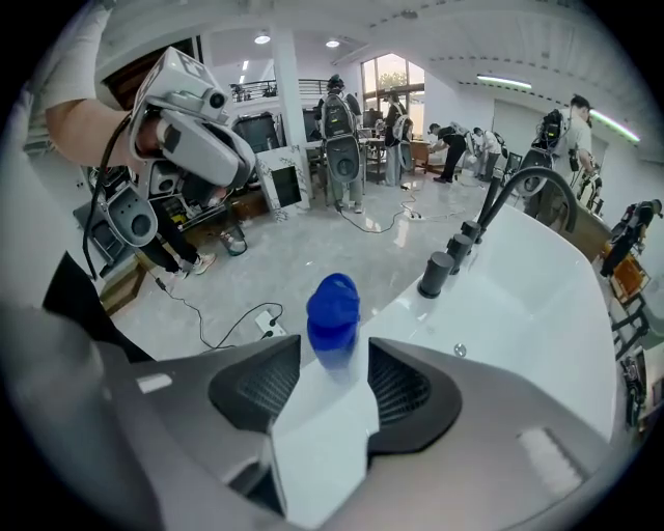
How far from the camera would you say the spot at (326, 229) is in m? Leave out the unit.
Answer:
1.64
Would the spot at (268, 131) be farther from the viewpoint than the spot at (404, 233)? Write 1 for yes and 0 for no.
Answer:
1
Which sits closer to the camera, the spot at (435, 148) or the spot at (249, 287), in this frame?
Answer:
spot at (249, 287)
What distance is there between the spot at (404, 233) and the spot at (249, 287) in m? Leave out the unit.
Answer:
1.48
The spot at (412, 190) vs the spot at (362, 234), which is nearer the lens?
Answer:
spot at (362, 234)
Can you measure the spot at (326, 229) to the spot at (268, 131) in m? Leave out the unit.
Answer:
1.75
